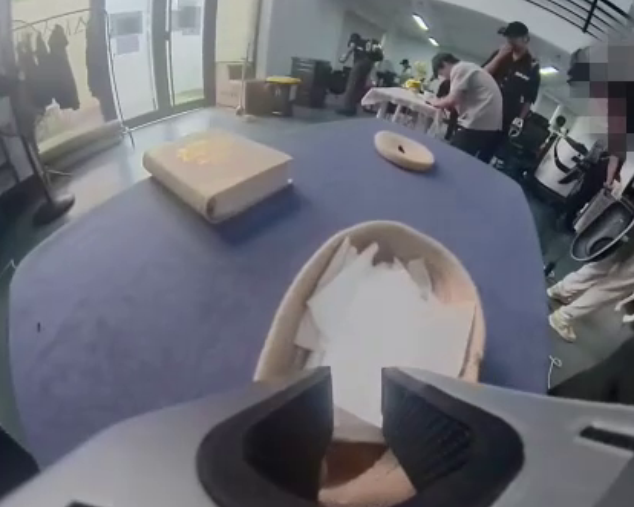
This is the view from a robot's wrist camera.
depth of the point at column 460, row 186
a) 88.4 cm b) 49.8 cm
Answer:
b
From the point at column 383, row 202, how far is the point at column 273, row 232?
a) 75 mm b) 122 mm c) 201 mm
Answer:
c
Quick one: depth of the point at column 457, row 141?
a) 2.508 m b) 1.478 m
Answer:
b
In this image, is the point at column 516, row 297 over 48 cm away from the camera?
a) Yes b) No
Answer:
b
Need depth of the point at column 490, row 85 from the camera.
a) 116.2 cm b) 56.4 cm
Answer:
a
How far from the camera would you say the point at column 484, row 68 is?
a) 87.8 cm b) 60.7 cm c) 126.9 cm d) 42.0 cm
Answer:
c
